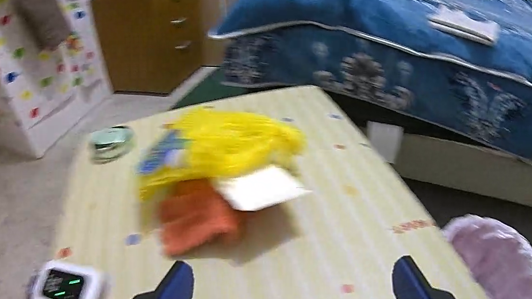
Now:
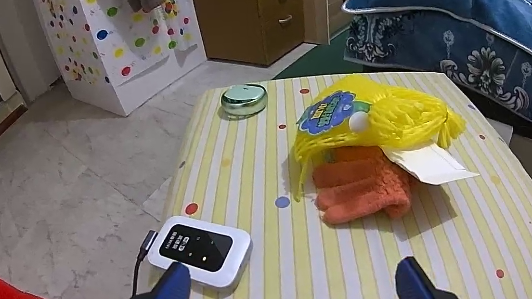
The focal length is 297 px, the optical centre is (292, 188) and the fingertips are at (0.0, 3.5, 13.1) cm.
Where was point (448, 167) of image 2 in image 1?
[278, 189]
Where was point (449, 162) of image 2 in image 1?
[285, 182]
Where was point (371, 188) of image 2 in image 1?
[202, 219]
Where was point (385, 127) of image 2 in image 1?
[207, 160]
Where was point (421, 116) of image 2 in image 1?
[249, 141]
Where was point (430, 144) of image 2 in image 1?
[268, 166]
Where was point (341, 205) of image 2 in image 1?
[177, 238]
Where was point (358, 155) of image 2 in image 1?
[192, 188]
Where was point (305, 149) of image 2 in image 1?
[143, 189]
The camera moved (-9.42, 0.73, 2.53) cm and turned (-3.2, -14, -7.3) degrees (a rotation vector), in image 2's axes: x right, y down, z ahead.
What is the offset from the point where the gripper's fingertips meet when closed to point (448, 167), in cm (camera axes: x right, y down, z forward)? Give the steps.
In image 1: (278, 189)
Lens distortion: too large to triangulate
Depth ≈ 26.3 cm
Right of the camera ≈ 15.4 cm
Down from the camera ≈ -2.1 cm
From the fingertips = (right, down, depth) - fingertips = (15.4, -2.1, 26.3) - (0.0, 3.5, 13.1) = (15.4, -5.6, 13.2) cm
Between the fingers? no
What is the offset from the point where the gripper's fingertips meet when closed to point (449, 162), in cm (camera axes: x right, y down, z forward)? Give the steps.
In image 1: (285, 182)
Lens distortion: too large to triangulate
Depth ≈ 27.4 cm
Right of the camera ≈ 16.1 cm
Down from the camera ≈ -2.7 cm
From the fingertips = (right, down, depth) - fingertips = (16.1, -2.7, 27.4) - (0.0, 3.5, 13.1) = (16.1, -6.2, 14.3) cm
Between the fingers? no
